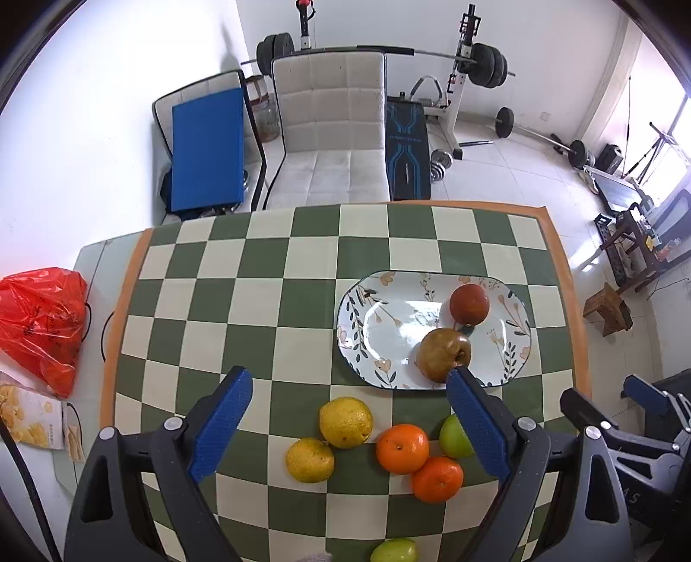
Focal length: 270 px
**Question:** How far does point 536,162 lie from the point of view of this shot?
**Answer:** 153.1 cm

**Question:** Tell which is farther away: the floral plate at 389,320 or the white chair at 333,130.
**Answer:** The white chair

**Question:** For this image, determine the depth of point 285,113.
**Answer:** 78.0 cm

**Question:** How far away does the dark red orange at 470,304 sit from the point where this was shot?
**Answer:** 29.8 cm

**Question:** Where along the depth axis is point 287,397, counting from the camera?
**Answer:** 31.5 cm

